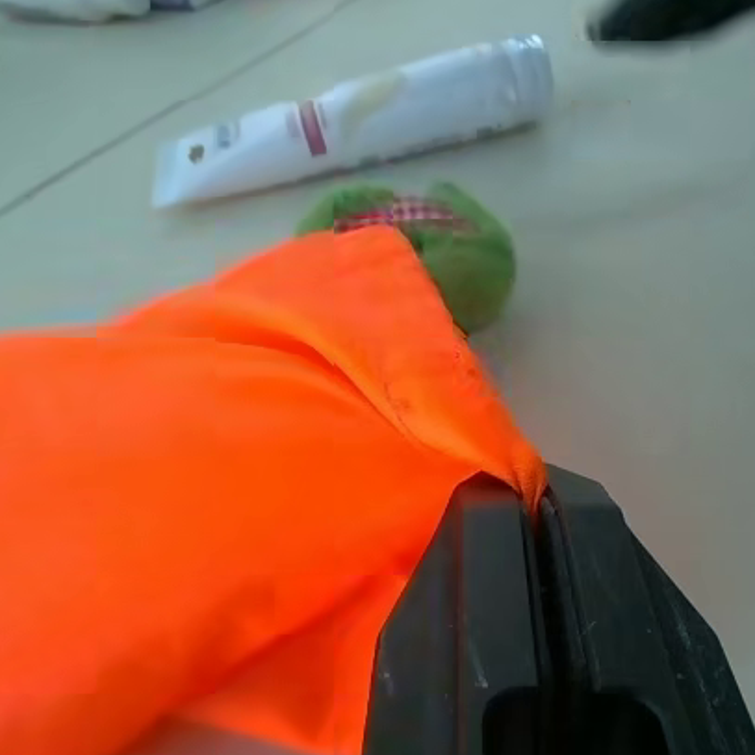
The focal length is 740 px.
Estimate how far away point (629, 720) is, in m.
0.060
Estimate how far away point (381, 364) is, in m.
0.113
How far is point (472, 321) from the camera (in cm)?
20.1
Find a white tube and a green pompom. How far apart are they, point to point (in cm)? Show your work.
White tube: at (466, 93), depth ≈ 28.0 cm
Green pompom: at (466, 258), depth ≈ 19.4 cm
Offset in the image plane ≈ 8.4 cm
Depth offset = 28.0 − 19.4 = 8.6 cm
Total distance = √(offset in the image plane² + depth offset²) = √(8.4² + 8.6²) = 12.0 cm
